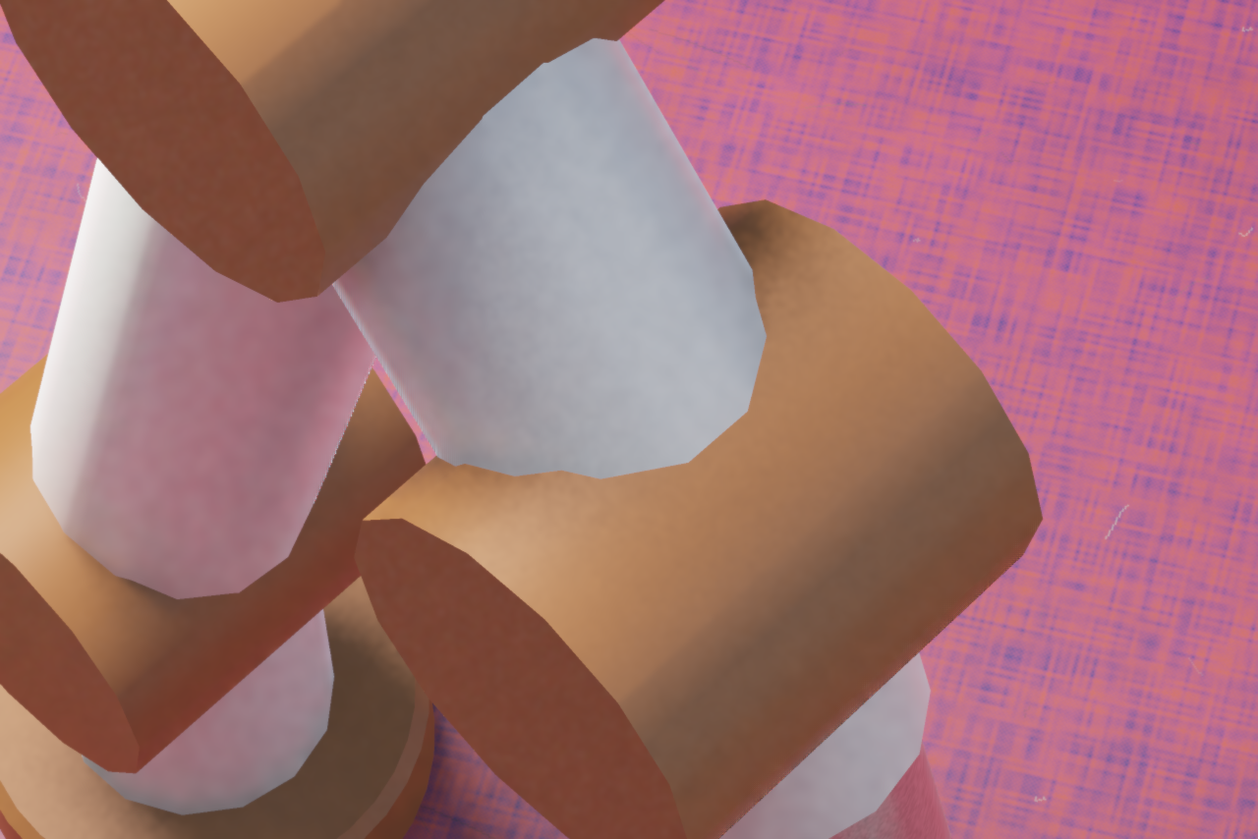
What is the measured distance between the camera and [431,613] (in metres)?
1.210

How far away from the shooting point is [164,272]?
1270 mm

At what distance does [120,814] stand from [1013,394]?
1.053ft

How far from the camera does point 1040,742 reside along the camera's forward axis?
1.662 metres

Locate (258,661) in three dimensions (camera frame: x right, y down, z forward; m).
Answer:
(-0.105, 0.069, 1.533)

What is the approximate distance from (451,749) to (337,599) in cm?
5.9

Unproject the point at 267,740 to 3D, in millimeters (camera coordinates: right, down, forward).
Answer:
(-107, 95, 1596)

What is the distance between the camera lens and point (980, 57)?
70.56 inches

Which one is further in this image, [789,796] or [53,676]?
[53,676]

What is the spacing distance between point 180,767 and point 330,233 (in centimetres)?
49.5

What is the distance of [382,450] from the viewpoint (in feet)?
4.972

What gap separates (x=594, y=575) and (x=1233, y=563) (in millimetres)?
567

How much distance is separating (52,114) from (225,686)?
1.080 feet

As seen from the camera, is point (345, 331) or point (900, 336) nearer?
point (900, 336)

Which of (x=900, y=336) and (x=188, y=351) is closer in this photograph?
(x=900, y=336)

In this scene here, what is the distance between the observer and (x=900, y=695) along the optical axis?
1242mm

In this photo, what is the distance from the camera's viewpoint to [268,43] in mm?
1101

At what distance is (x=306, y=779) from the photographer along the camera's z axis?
1.623 m

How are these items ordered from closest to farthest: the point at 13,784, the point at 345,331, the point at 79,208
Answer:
the point at 345,331, the point at 13,784, the point at 79,208

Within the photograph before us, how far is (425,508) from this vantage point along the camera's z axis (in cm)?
118.1

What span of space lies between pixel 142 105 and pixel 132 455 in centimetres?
25.2

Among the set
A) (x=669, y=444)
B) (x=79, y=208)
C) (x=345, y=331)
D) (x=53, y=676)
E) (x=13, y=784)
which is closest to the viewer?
(x=669, y=444)

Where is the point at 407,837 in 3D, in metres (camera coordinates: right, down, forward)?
(-0.068, 0.128, 1.652)
